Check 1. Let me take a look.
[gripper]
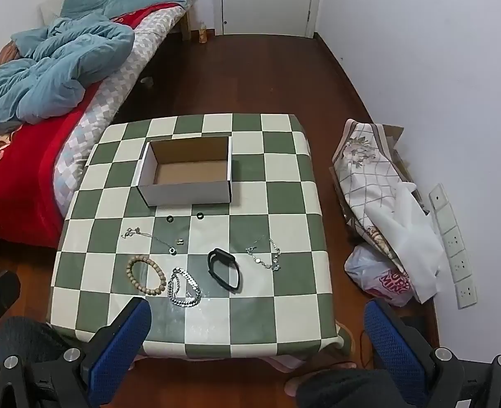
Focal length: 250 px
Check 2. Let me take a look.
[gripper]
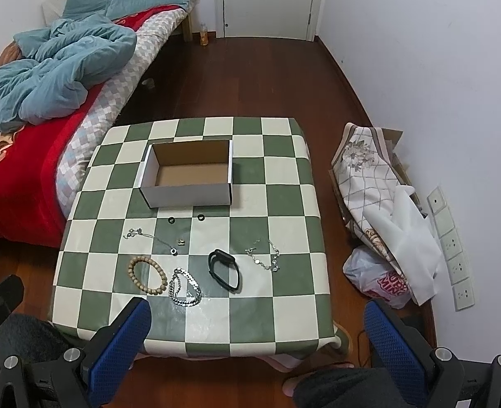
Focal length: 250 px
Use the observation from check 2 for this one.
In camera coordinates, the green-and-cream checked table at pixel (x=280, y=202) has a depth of 53.8 centimetres.
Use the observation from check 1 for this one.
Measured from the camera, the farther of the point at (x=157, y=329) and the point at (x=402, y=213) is the point at (x=402, y=213).
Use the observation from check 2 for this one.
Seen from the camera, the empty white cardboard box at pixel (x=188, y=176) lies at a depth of 56.8 centimetres.
